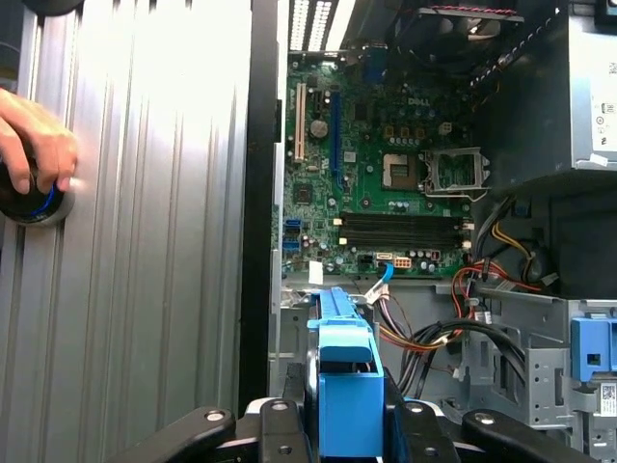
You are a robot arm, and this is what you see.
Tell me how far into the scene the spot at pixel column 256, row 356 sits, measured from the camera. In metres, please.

around 0.254 meters

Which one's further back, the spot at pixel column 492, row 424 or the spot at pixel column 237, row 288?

the spot at pixel column 237, row 288

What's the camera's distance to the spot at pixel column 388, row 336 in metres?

around 0.372 meters

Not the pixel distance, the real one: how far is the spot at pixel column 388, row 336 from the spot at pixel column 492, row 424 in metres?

around 0.273 meters

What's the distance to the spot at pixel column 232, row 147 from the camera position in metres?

around 0.436 meters

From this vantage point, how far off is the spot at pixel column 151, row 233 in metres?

around 0.421 meters

